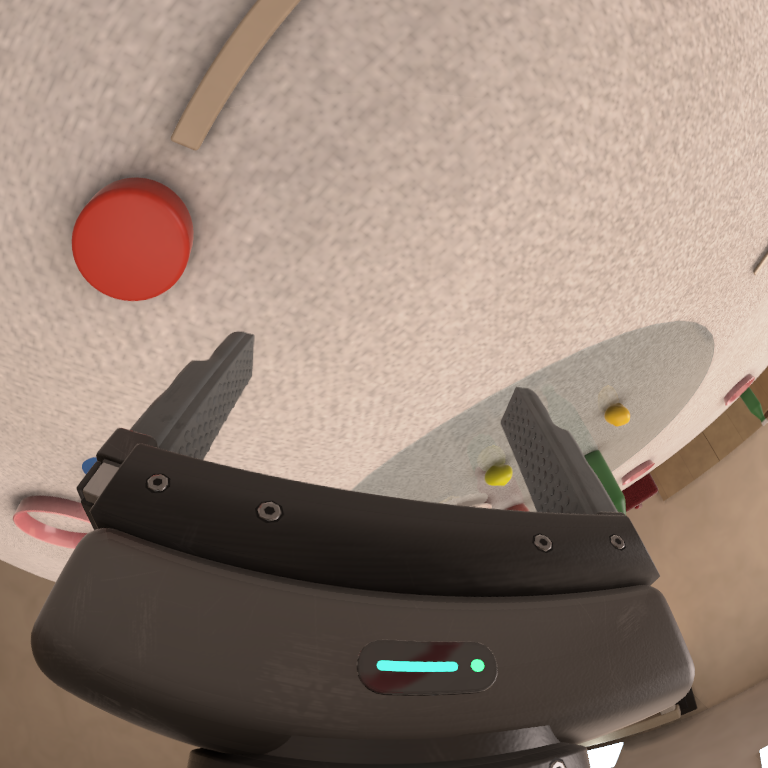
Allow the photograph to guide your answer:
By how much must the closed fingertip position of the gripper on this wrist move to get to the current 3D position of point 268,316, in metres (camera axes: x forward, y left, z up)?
(0.088, 0.079, 0.044)

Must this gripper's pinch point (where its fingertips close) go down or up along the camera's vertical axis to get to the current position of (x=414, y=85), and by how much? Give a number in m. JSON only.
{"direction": "up", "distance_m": 0.150}

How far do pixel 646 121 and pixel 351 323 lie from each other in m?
0.277

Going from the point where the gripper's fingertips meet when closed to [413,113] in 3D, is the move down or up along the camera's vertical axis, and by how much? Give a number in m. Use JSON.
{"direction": "up", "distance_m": 0.140}

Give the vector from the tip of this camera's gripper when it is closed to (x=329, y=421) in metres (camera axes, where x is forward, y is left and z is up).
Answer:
(0.206, 0.054, -0.038)

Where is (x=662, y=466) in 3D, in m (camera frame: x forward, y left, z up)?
(2.679, -2.553, -0.756)

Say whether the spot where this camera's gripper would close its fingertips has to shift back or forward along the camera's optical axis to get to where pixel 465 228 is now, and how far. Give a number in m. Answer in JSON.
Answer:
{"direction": "forward", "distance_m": 0.074}

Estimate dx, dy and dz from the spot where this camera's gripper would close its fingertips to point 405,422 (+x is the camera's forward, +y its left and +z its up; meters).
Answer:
(0.248, -0.023, -0.043)

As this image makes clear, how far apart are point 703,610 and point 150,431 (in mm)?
3955

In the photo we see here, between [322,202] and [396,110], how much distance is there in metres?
0.066

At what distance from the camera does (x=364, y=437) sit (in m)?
0.402

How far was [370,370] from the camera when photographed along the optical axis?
0.315m

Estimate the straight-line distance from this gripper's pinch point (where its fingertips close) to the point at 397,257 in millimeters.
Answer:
114

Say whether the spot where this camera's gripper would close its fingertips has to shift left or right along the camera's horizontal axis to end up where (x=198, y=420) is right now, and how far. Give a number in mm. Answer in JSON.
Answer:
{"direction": "left", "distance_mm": 52}

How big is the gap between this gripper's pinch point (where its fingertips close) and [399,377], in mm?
182

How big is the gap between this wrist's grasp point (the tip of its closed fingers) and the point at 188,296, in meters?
0.146

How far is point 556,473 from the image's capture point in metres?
0.110

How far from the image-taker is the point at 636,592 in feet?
0.172

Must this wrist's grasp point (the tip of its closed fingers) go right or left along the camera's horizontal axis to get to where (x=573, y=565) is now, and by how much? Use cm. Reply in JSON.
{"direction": "right", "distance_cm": 3.5}

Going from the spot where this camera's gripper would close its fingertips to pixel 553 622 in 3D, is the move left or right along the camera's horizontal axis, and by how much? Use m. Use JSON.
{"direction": "right", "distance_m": 0.026}
